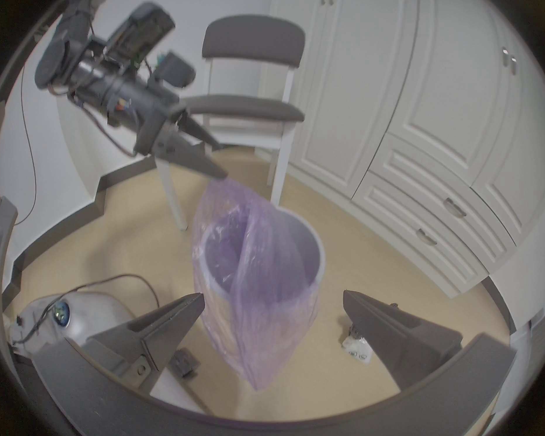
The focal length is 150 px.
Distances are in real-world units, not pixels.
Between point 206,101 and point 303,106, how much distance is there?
615 millimetres

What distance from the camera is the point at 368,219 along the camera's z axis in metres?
0.69

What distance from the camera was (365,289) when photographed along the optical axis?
0.47 meters

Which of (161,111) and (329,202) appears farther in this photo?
(329,202)

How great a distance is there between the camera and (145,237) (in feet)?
1.59

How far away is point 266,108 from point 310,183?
663 millimetres

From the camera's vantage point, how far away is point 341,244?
61.1cm

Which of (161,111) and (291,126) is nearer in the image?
(161,111)

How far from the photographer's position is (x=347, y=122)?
22.05 inches

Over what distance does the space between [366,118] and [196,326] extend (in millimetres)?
939

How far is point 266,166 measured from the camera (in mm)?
1022

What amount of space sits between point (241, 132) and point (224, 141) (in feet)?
0.15

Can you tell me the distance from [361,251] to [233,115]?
67.4cm

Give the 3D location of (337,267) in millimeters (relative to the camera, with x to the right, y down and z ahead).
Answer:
(246, 184, 530)

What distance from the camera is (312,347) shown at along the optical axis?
32.9cm

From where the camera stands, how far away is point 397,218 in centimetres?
57.3

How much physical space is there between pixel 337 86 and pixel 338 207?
0.60 m

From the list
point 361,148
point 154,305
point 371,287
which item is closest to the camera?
point 154,305

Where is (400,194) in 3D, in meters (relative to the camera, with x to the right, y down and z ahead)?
(0.546, -0.102, 0.525)

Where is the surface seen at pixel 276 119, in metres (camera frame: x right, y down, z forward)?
(0.008, -0.194, 0.267)

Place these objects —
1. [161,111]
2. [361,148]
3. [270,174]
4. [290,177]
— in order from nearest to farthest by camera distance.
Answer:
[161,111] < [361,148] < [270,174] < [290,177]

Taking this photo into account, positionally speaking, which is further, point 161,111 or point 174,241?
point 174,241

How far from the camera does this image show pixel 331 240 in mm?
621
